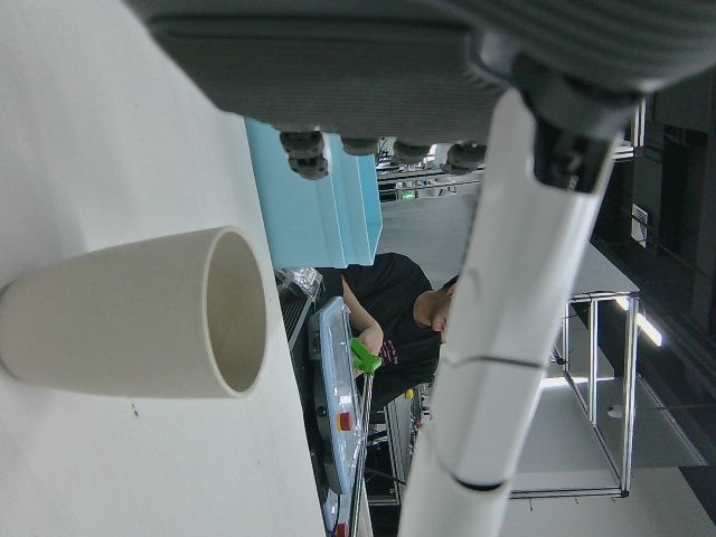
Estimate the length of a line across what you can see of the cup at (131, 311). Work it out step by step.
Physical span ≈ 6.5 cm
Edges: (130, 244), (134, 395)
Span in pixels = √((134 - 130)² + (395 - 244)²) = 151 px
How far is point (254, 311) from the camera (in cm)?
28.8
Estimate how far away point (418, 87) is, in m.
0.083
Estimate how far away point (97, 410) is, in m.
0.292
